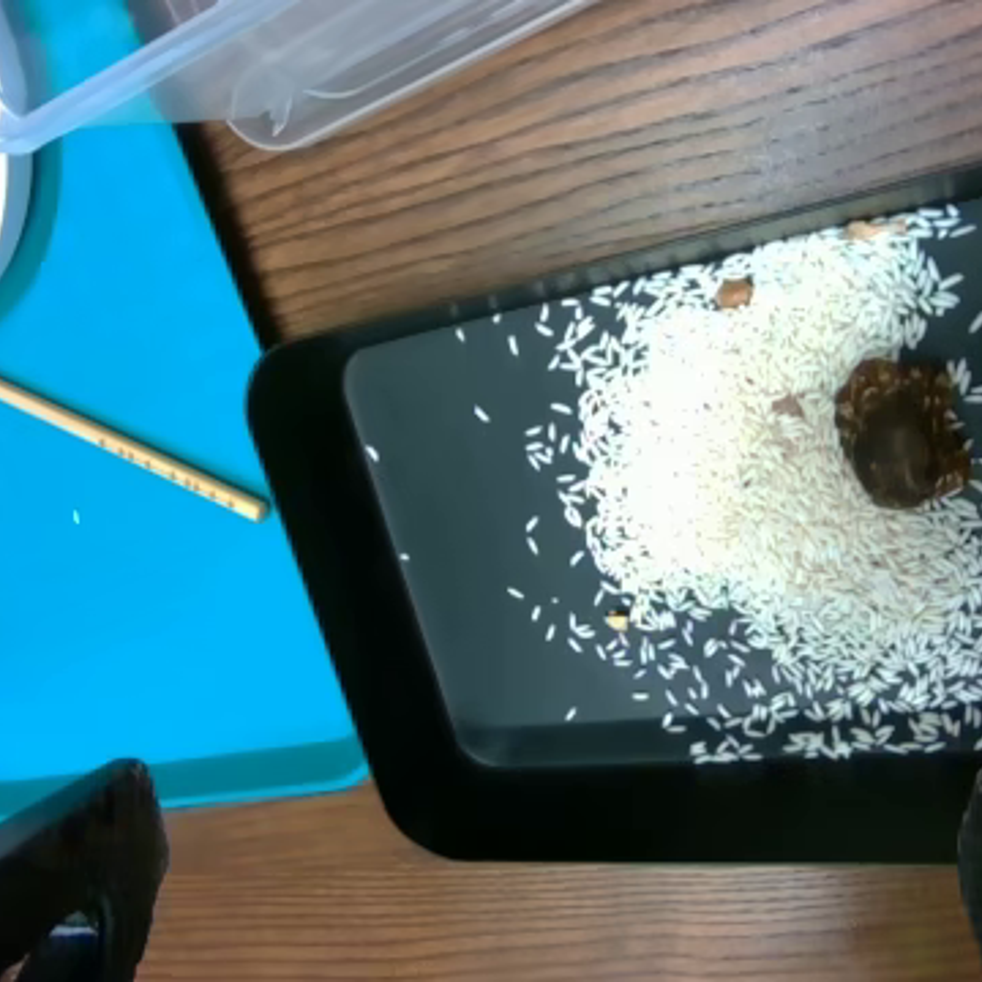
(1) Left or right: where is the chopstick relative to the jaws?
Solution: Left.
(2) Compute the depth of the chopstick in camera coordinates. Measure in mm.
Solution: 338 millimeters.
